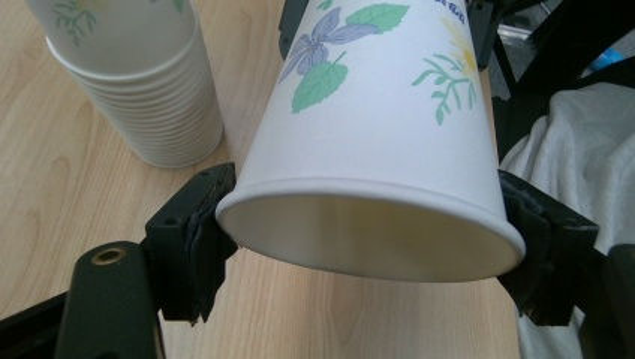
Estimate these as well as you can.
pixel x=523, y=27/pixel x=517, y=207 closer to camera	pixel x=517, y=207
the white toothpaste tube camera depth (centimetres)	Can't see any white toothpaste tube
purple flower (x, y)	x=322, y=41
pixel x=619, y=208 range from camera (centimetres)	24.5
